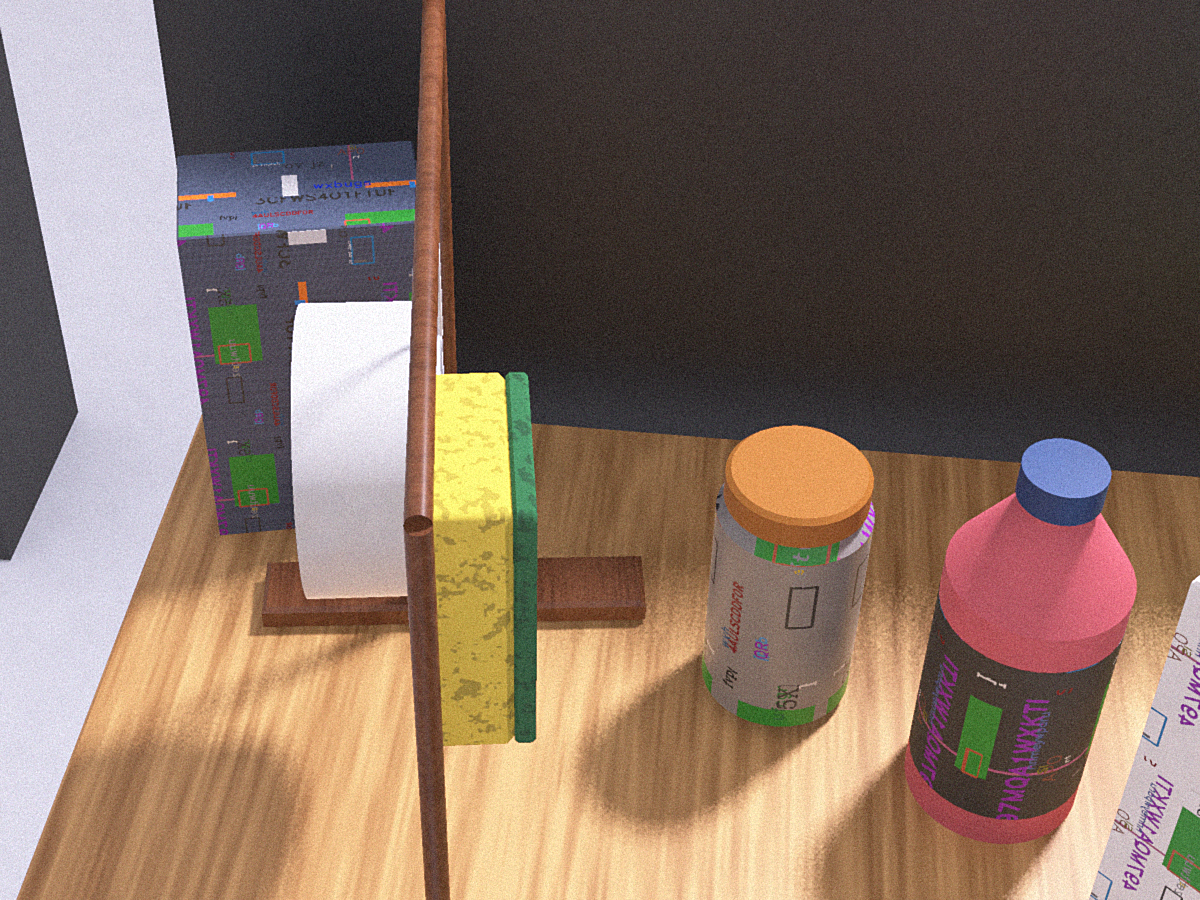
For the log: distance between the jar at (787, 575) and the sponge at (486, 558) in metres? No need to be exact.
0.25 metres
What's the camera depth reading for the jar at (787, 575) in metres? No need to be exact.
0.72 metres
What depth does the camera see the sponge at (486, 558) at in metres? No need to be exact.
0.48 metres
